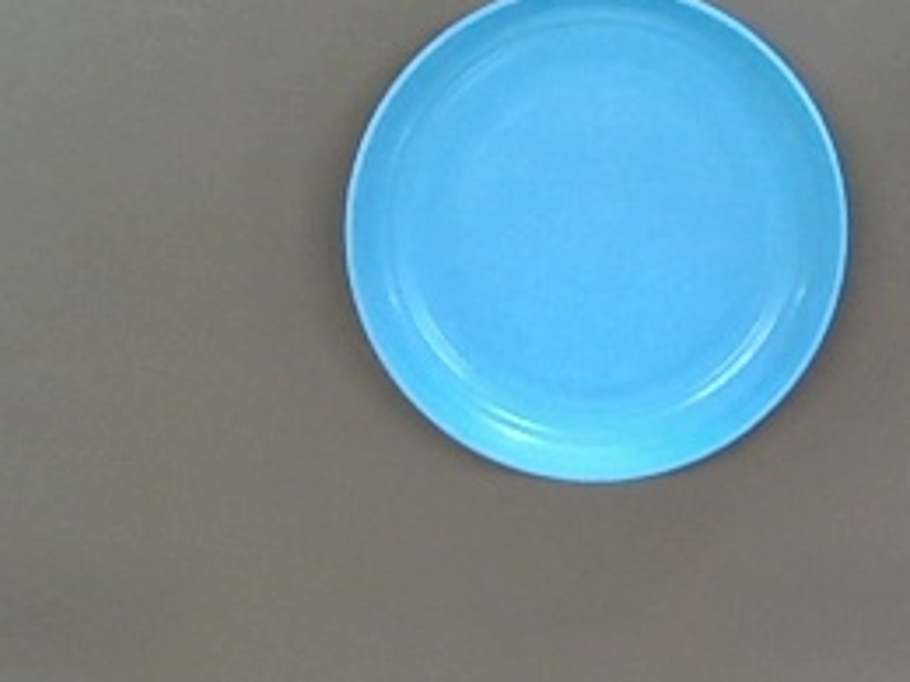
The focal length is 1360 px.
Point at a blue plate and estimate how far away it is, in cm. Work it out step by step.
Location: (600, 187)
Edges: (348, 230), (845, 230)
Size in the image = 845 − 348 = 497 px
Physical size ≈ 19.9 cm
Distance = focal length × physical size ÷ size in the image = 1360 × 19.9 ÷ 497 = 54.5 cm
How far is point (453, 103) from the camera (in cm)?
53.8
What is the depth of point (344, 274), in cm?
56.5
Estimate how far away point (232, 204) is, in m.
0.558
